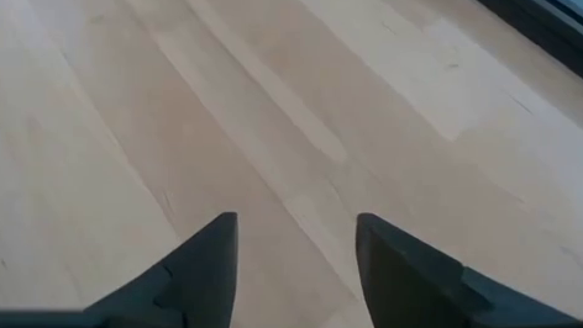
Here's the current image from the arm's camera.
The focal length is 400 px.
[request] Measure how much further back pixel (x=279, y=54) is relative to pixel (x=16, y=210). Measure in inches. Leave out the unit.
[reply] 2.5
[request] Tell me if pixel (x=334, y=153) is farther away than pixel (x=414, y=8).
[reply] no
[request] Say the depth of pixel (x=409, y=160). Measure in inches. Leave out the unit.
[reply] 8.4
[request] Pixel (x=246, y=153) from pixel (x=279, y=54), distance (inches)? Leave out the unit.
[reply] 2.8
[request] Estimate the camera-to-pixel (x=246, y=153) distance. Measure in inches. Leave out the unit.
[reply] 8.0
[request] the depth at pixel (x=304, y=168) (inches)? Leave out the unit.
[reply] 8.0
